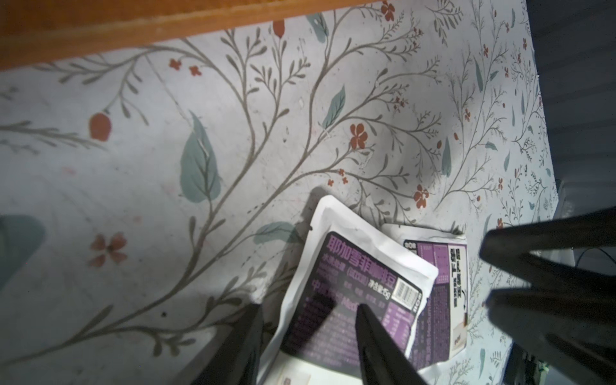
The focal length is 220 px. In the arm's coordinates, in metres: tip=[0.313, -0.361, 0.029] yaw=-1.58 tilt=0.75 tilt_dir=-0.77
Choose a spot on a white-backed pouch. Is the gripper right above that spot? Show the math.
White-backed pouch: pixel (356, 268)
Going straight down, the gripper lands at: (296, 305)
Error right in the picture ≈ 0.035 m
Error up in the picture ≈ 0.012 m
Picture right, in the arm's axes = (cos(yaw), sin(yaw)) = (cos(-1.58), sin(-1.58)) = (-0.009, -1.000)
Picture up, in the arm's axes = (-sin(yaw), cos(yaw)) = (1.000, -0.009)
Move = error right × picture right + error up × picture up = 0.035 × (-0.009, -1.000) + 0.012 × (1.000, -0.009) = (0.012, -0.035) m
Target = tip + move = (0.313, -0.361) + (0.012, -0.035) = (0.325, -0.396) m
Distance to move = √(0.012² + (-0.035)²) = 0.037 m
Lined up (within 0.02 m)? 0.037 ≥ 0.02, so no
